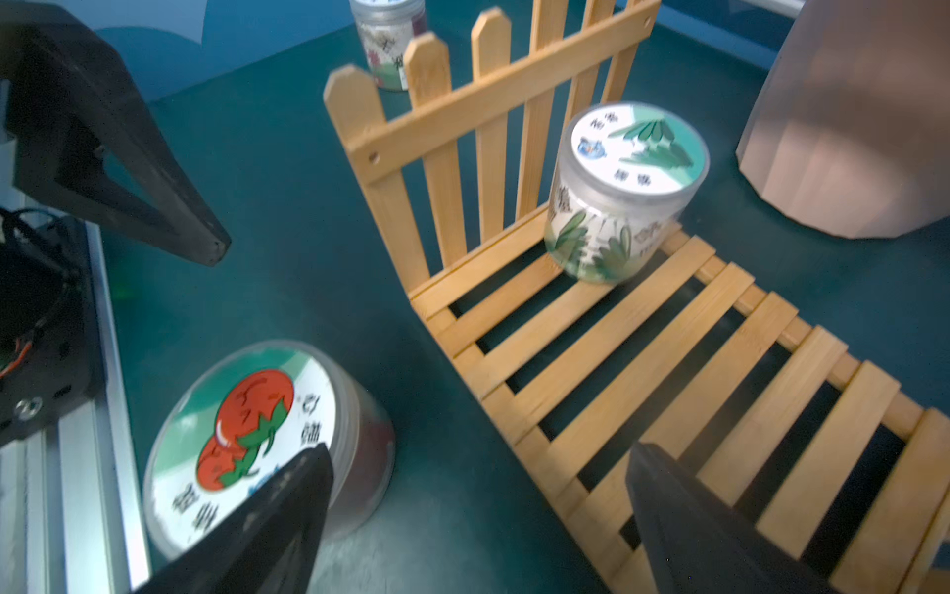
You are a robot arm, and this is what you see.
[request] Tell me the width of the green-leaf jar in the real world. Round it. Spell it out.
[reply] eight centimetres
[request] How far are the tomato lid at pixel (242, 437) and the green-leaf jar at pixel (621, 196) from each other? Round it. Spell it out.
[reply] twenty-one centimetres
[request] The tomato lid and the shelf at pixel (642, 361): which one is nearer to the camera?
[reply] the tomato lid
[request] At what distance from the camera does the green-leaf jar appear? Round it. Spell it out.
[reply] nineteen centimetres
